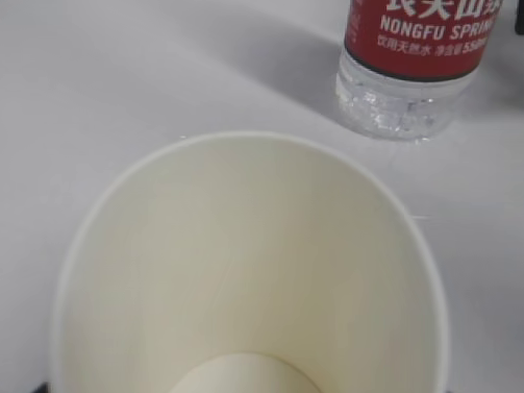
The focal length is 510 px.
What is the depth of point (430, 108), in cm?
23.7
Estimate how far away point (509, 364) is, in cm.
16.7
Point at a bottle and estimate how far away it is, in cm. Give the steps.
Location: (417, 33)
Opposite edges: (344, 41), (478, 65)
Span in the image = √((478 - 344)² + (65 - 41)²) = 136 px
Actual span ≈ 5.9 cm
Distance = focal length × actual span / span in the image = 510 × 5.9 / 136 = 22.1 cm
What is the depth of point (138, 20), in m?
0.335
